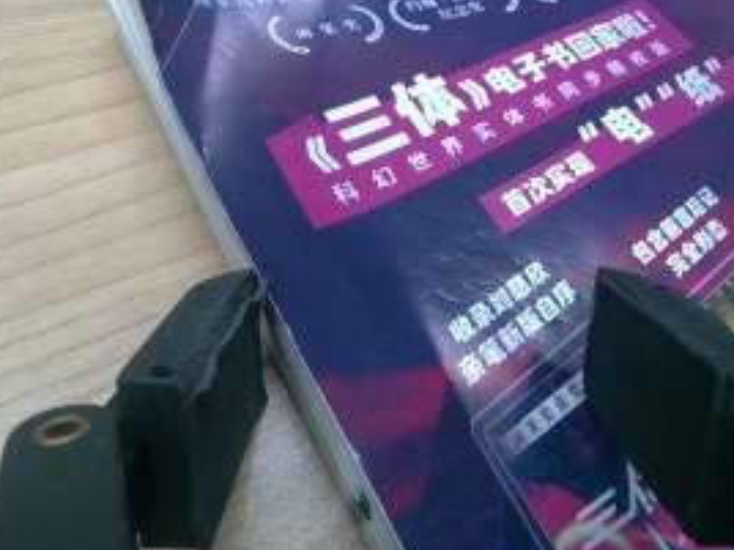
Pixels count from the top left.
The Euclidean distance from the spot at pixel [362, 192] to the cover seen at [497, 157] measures 3.4 cm.
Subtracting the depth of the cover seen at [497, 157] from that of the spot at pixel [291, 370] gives -2.7 cm.
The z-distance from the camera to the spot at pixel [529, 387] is 10.4 cm.
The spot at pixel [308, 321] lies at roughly 10.1 cm from the camera.
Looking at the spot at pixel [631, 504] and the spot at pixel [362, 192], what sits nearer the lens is the spot at pixel [631, 504].
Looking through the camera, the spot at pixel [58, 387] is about 10.5 cm away.
